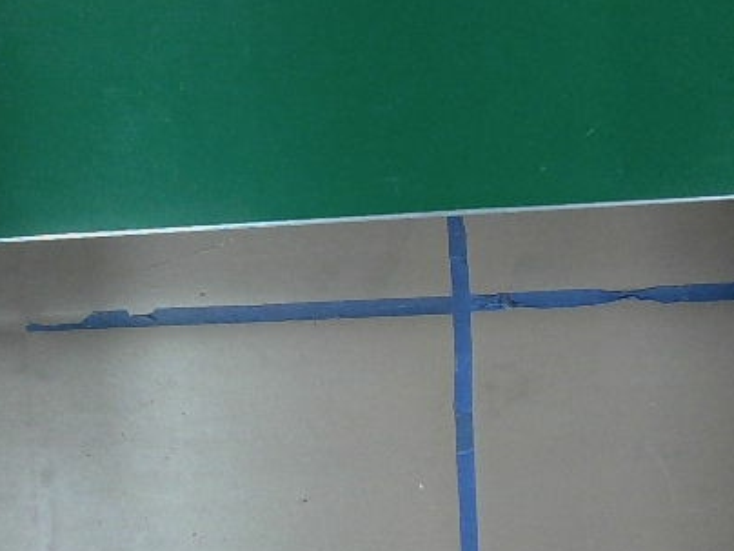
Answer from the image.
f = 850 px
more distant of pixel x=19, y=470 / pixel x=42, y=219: pixel x=19, y=470
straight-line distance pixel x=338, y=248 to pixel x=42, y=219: 6.2 inches
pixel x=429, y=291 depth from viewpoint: 18.8 inches
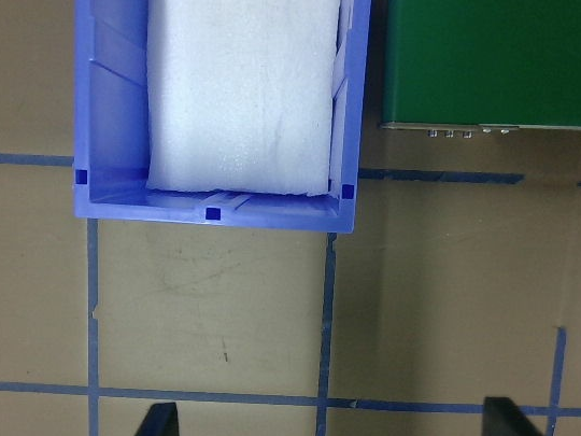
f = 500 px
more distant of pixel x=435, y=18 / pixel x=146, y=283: pixel x=146, y=283
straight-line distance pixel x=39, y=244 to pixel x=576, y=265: 21.2 inches
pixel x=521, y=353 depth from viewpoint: 20.0 inches
